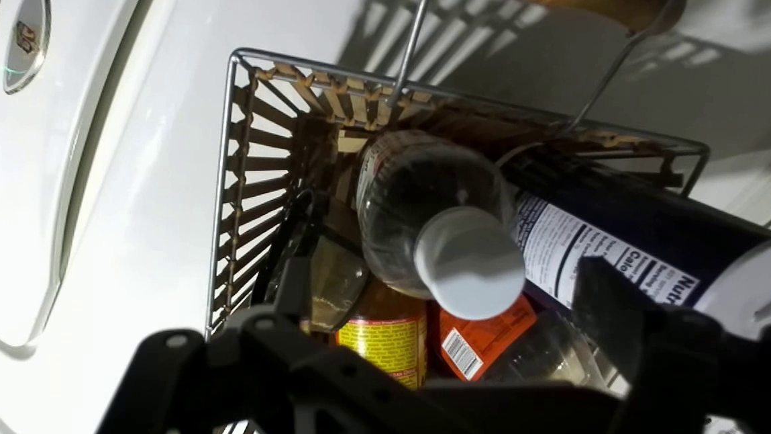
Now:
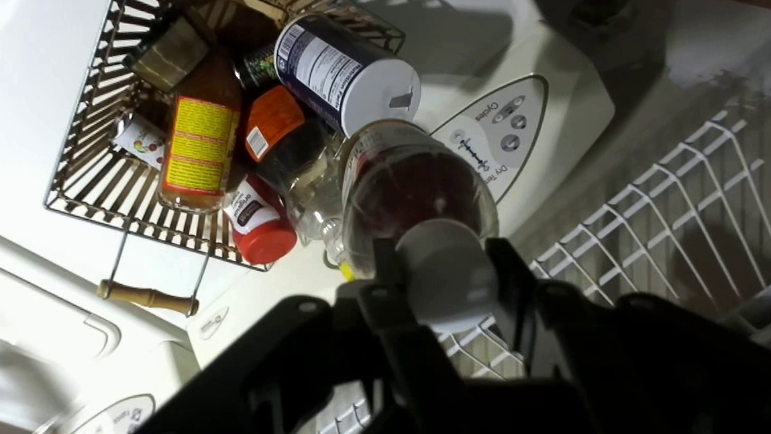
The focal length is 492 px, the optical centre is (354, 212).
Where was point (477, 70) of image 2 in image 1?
out of view
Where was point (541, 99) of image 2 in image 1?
out of view
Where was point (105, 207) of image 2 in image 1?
out of view
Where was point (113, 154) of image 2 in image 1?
hidden
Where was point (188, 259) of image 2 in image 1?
out of view
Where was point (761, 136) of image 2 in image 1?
out of view
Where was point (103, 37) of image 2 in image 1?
[217, 283]
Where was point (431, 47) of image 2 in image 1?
[705, 120]
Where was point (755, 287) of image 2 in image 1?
out of view
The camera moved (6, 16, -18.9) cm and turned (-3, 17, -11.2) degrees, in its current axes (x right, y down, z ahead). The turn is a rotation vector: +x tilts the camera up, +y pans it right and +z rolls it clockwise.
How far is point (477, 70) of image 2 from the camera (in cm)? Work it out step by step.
Same point in image 1: out of view, so can't triangulate
Depth by eye ~ 62.8 cm
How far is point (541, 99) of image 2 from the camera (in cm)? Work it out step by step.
Same point in image 1: out of view, so can't triangulate
Depth by eye ~ 57.4 cm
